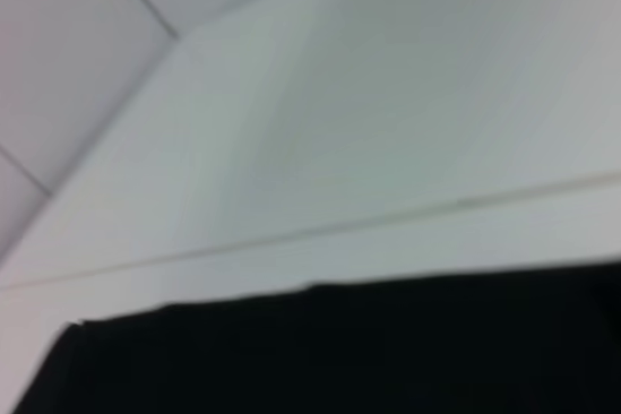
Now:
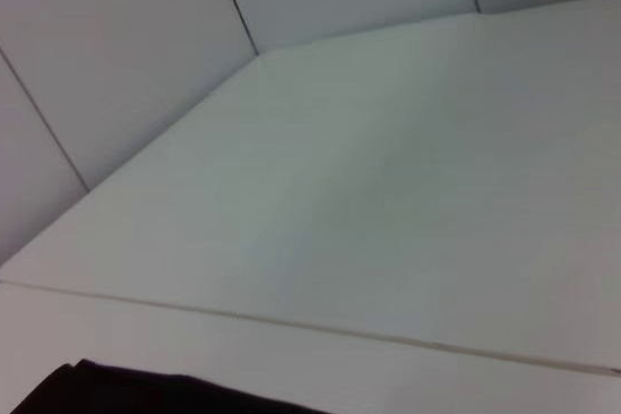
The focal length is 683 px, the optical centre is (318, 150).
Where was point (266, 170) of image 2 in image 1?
[197, 132]
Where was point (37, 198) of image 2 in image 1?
[6, 212]
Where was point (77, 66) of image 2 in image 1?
[8, 86]
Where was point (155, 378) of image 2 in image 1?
[131, 314]
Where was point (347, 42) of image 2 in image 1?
[251, 4]
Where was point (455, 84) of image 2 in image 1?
[341, 14]
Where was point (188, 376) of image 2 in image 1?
[157, 304]
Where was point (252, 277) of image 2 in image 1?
[197, 218]
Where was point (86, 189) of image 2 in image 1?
[48, 194]
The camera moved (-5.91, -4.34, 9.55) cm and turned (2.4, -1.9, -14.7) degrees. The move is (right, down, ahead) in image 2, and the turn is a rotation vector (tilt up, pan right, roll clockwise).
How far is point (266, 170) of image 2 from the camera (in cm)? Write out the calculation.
Same point in image 1: (197, 132)
Lens distortion: small
Without the rotation = (197, 132) rotated by (-2.4, 1.9, 14.7) degrees = (225, 133)
Shift in x = 225 − 266 = -41 px
Pixels from centre = 225 − 318 = -93 px
Depth = (focal length × move right − pixels from centre × move ahead) ÷ shift = (683 × (-5.91) − (-93) × 9.55) ÷ (-41) = (-4036.53 − (-888.15)) ÷ (-41) = -3148.38 ÷ (-41) = 76.8 cm
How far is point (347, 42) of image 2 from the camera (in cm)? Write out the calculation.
Same point in image 1: (251, 4)
Lens distortion: small
Without the rotation = (251, 4) rotated by (-2.4, 1.9, 14.7) degrees = (309, 24)
Shift in x = 309 − 347 = -38 px
Pixels from centre = 309 − 318 = -9 px
Depth = (focal length × move right − pixels from centre × move ahead) ÷ shift = (683 × (-5.91) − (-9) × 9.55) ÷ (-38) = (-4036.53 − (-85.95)) ÷ (-38) = -3950.58 ÷ (-38) = 104.0 cm
